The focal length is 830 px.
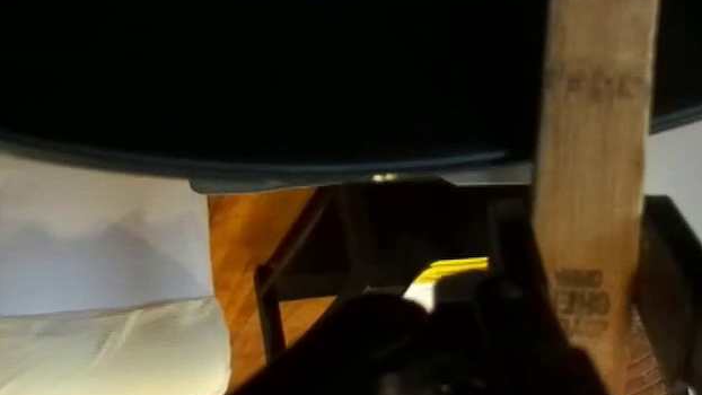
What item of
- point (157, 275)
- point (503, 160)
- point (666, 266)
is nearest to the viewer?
point (666, 266)

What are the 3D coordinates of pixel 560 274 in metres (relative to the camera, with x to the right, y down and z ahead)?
(0.039, 0.014, 0.151)

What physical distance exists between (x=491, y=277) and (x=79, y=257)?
1635 mm

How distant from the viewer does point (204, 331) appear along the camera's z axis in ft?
5.420

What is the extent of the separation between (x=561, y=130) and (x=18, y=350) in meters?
1.537

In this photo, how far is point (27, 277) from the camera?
1.617 metres

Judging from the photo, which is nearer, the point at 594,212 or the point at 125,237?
the point at 594,212

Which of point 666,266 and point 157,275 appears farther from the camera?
point 157,275

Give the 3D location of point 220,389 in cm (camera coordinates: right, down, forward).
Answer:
(-25.2, 37.8, 170.1)

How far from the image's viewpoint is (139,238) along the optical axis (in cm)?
173.8

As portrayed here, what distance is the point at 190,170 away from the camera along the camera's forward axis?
148mm

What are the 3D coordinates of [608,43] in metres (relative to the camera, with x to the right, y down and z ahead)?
(0.047, -0.028, 0.145)

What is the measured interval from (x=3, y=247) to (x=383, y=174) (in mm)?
1611

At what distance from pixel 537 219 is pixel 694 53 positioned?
0.054 metres

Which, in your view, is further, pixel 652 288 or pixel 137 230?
pixel 137 230

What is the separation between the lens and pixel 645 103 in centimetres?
14.5

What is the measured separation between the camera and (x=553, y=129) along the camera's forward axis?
149 mm

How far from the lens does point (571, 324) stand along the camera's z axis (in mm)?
152

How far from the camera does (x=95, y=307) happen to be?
162.2 centimetres

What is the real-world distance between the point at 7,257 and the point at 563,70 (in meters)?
1.629

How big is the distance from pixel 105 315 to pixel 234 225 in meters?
0.912

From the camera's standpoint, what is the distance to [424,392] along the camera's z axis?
121mm

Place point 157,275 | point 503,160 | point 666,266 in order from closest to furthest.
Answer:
point 666,266 < point 503,160 < point 157,275
